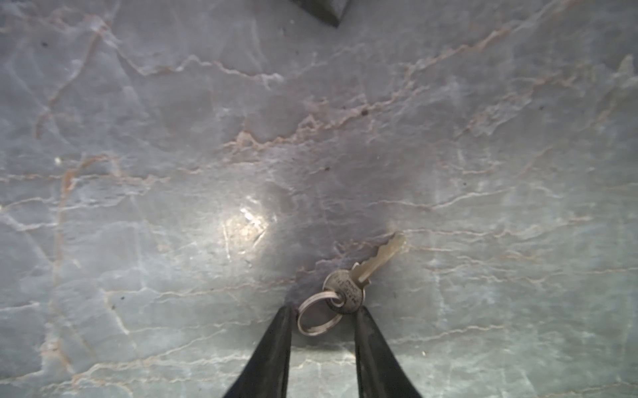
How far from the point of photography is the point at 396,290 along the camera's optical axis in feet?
0.304

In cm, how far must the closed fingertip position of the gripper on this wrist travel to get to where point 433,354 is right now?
5.4

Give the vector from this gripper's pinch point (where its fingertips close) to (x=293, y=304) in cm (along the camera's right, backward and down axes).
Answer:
(-1.1, -0.1, -0.5)

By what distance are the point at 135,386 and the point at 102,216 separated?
83mm

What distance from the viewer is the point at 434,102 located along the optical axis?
75 millimetres

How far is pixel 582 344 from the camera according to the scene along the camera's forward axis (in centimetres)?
9.8

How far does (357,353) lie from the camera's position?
0.221ft

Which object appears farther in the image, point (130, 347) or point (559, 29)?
point (130, 347)

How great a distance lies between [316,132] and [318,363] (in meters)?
0.097

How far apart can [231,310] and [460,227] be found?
9.9cm

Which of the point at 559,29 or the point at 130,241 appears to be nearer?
the point at 559,29

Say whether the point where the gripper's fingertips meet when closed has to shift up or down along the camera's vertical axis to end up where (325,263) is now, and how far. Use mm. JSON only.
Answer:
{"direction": "up", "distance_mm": 23}

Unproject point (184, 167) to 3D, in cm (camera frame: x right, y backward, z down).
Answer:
(-5.0, -8.2, -0.8)

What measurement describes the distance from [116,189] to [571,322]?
0.628 ft

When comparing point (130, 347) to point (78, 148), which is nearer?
point (78, 148)

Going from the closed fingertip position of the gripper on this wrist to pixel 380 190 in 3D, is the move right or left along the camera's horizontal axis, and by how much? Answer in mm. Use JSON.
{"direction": "right", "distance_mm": 23}

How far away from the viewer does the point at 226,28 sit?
7.0cm

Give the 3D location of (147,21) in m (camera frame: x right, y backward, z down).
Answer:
(-0.055, -0.070, -0.050)

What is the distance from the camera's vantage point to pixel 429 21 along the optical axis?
0.069m

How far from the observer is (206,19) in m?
0.070

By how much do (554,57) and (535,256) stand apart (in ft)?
0.221

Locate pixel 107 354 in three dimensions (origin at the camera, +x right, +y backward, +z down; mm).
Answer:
(-100, -104, 71)

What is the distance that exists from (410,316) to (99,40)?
14.7cm

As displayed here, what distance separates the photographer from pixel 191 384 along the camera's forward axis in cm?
10.8

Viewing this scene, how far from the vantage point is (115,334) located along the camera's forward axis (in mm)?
101
